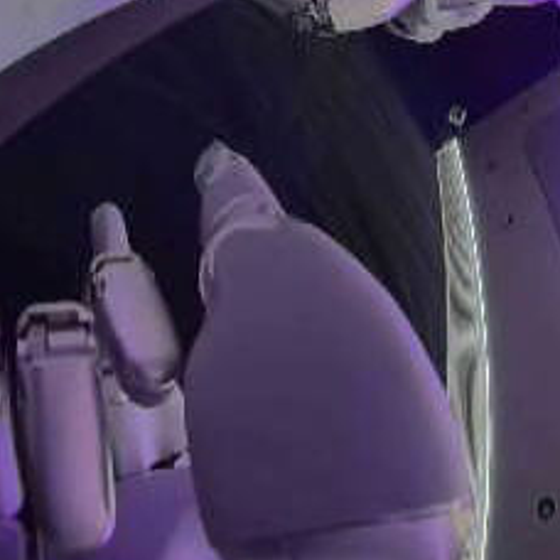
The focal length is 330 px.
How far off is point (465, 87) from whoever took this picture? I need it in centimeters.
Its depth is about 243.8cm.
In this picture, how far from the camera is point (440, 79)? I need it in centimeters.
I'd estimate 244.8cm.
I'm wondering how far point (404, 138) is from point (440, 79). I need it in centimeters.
I'd say 78.3cm.
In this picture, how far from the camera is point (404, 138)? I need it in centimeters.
I'd estimate 216.2cm.
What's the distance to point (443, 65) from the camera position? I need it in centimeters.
235.5cm or so.
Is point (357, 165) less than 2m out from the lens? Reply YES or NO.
YES
